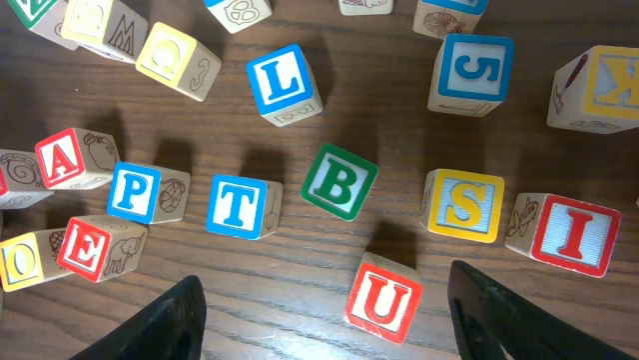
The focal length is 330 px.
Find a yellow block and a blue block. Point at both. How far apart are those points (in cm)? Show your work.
Yellow block: at (464, 214), depth: about 14.6 cm
Blue block: at (238, 193), depth: about 16.6 cm
Gap in the image plane: about 10.8 cm
Depth gap = 16.6 - 14.6 = 2.0 cm
Total distance = sqrt(gap in the image plane^2 + depth gap^2) = sqrt(10.8^2 + 2.0^2) = 11.0 cm
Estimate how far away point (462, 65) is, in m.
0.15
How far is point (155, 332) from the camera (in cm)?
6.9
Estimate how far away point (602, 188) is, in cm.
16.3
